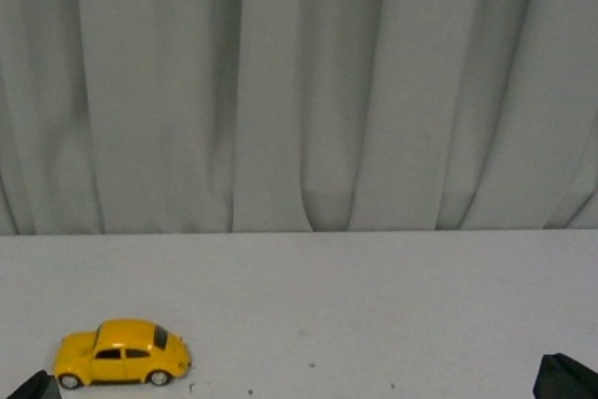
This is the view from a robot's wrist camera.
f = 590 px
What's your best estimate of how long the toy at 130,350 is in centimetres?
=> 9.8
Edge to edge, how wide is the toy at 130,350 in centimetres?
=> 4.6
